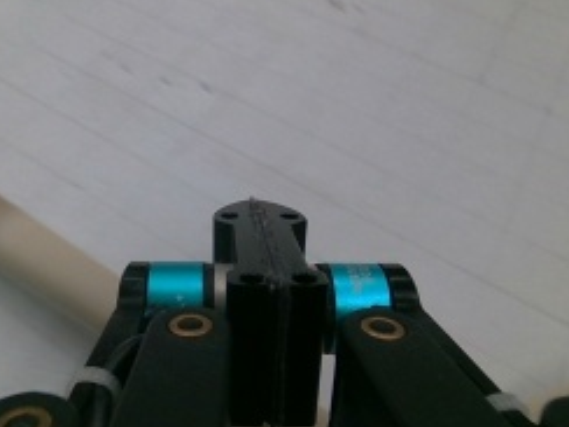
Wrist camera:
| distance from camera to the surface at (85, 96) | 0.16 meters |
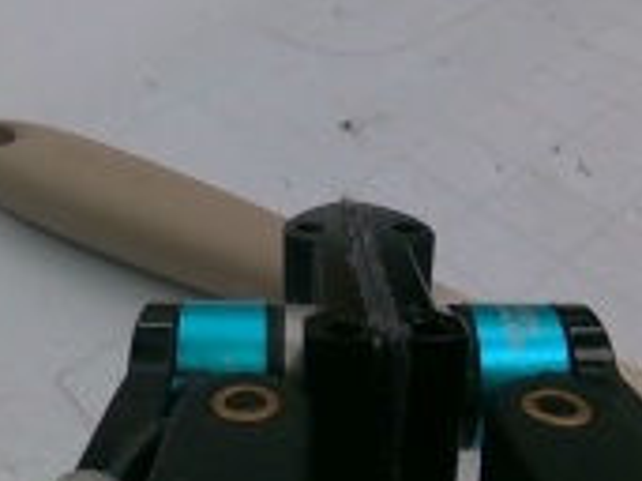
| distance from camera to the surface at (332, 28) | 0.25 meters |
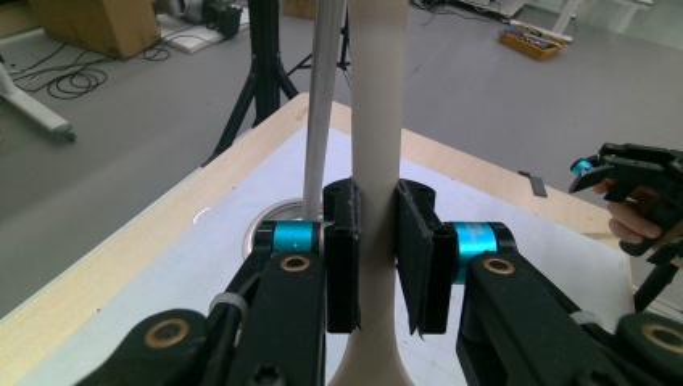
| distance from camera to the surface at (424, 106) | 1.87 meters |
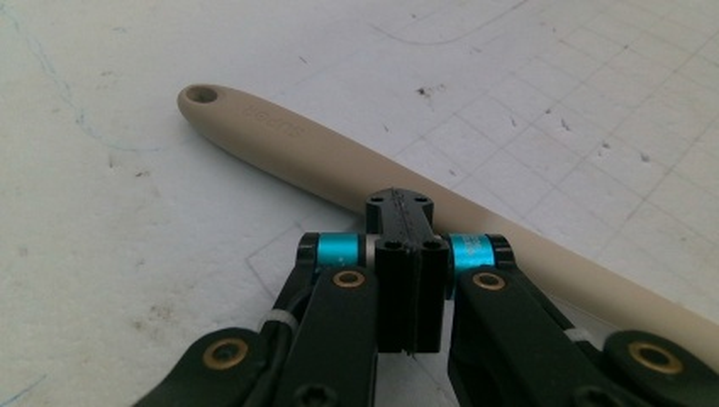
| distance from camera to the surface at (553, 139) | 0.14 meters |
